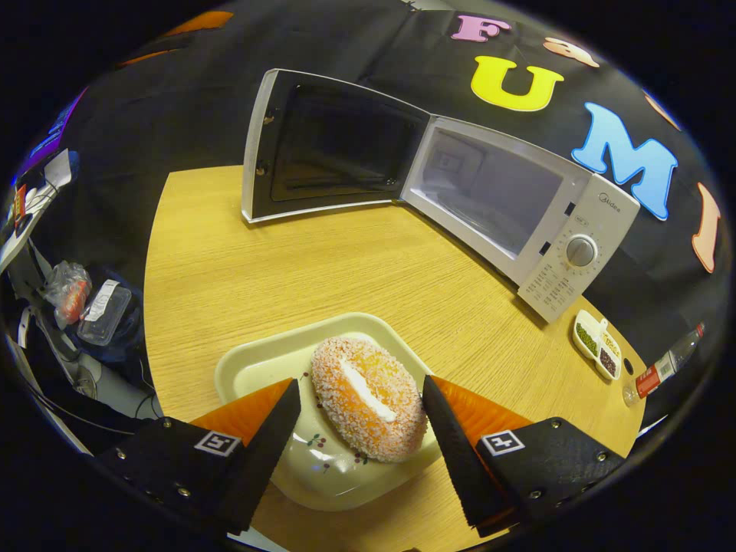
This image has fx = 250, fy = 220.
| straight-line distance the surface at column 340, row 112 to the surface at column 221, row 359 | 35 cm |
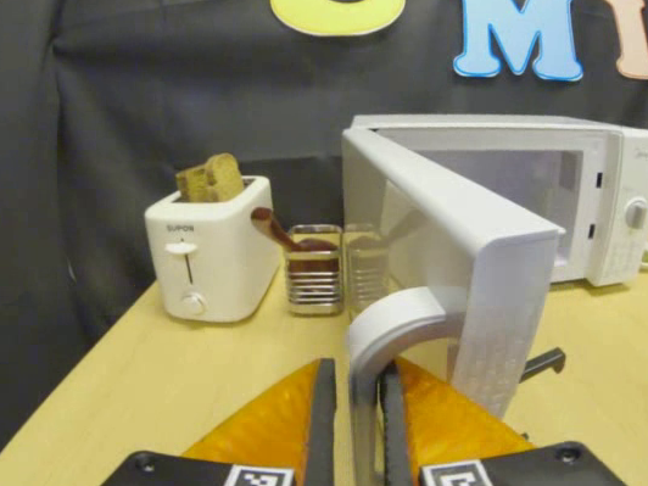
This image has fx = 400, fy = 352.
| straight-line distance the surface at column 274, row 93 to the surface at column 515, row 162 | 50 cm |
